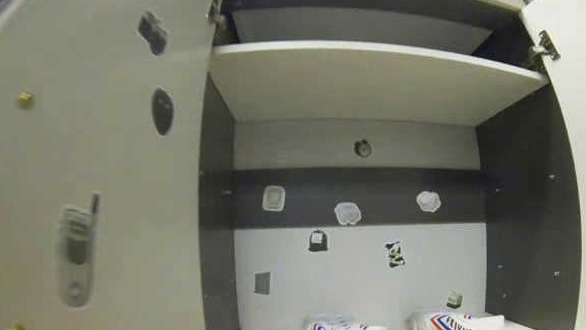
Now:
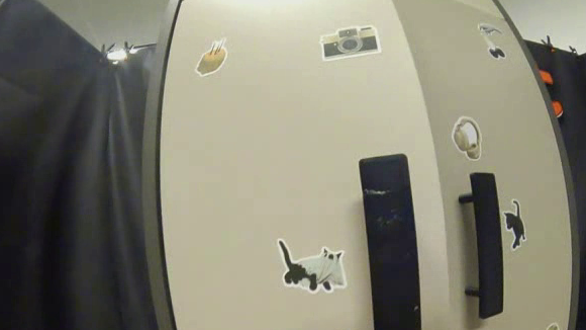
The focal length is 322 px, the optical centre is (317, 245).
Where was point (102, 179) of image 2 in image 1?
hidden
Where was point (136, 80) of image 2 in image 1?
hidden
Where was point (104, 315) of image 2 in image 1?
hidden
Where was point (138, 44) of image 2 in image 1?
hidden
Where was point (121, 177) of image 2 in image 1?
hidden
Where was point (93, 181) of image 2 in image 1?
hidden
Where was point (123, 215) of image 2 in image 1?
hidden
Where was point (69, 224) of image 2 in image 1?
hidden
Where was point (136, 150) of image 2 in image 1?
hidden
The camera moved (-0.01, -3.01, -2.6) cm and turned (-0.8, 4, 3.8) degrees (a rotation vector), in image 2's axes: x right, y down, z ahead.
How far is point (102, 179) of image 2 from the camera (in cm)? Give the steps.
In image 1: hidden, so can't triangulate
Depth ≈ 78.7 cm
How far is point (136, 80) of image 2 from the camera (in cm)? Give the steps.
In image 1: hidden, so can't triangulate
Depth ≈ 84.1 cm
